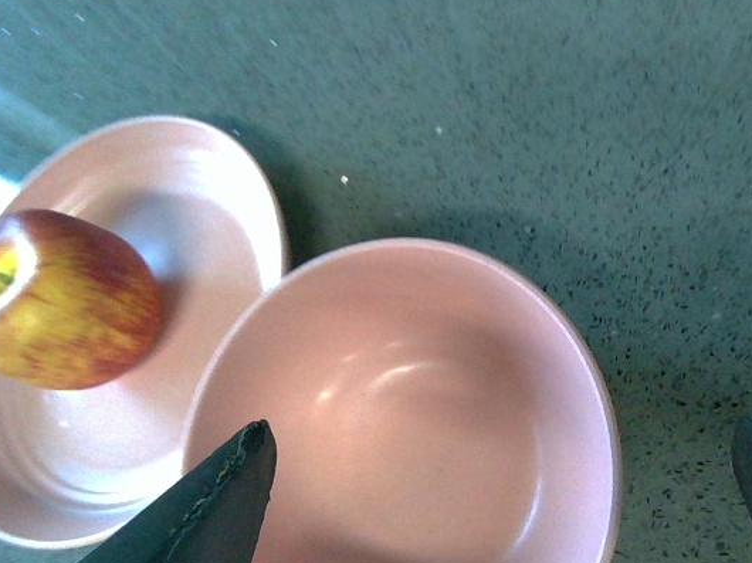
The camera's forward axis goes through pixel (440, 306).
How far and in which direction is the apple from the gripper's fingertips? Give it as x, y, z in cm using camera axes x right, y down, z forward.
[-14.7, -2.8, 11.2]
